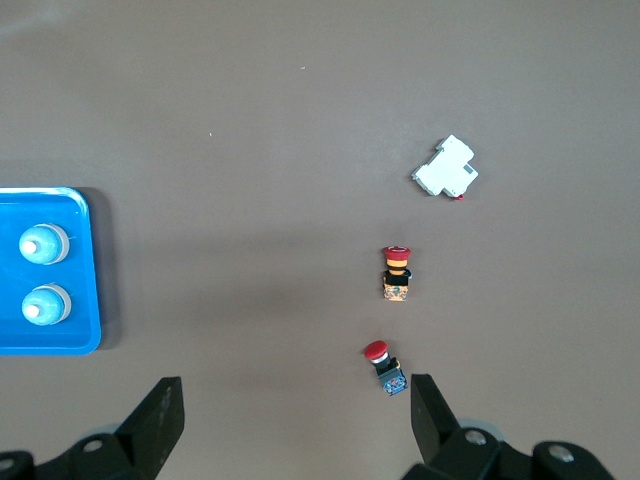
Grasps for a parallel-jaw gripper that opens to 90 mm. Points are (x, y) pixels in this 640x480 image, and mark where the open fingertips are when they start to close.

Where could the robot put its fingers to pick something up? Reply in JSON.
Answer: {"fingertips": [[430, 145], [468, 189]]}

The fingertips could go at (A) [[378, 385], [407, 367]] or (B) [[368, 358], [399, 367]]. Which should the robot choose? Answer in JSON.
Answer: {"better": "A", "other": "too_narrow"}

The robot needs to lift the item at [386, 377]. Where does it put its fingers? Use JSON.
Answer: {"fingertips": [[370, 374], [402, 355]]}

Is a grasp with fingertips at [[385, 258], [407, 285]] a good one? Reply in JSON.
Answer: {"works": false, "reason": "finger_hits_object"}

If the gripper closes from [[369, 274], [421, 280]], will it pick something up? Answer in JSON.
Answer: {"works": true}

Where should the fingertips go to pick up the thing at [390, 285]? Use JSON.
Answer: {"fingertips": [[377, 271], [414, 272]]}

